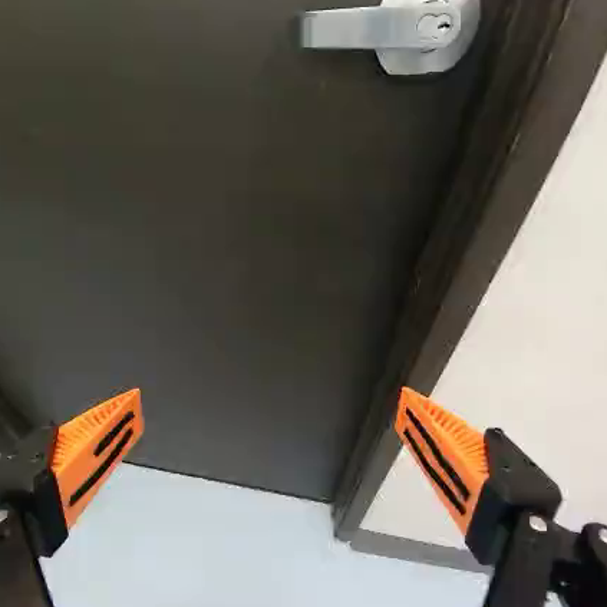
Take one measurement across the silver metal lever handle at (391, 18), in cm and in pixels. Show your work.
True size ≈ 14.1 cm
Endpoints: (300, 18), (480, 18)
Apparent size = 480 - 300 = 180 px
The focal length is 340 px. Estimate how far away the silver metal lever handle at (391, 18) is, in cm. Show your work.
Distance from the camera = focal length × true size / apparent size = 340 × 14.1 / 180 = 26.6 cm
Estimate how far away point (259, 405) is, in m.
0.681
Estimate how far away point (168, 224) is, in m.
0.473
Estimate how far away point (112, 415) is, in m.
0.159
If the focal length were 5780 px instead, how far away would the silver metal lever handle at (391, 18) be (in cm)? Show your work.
Distance from the camera = focal length × true size / apparent size = 5780 × 14.1 / 180 = 452.8 cm
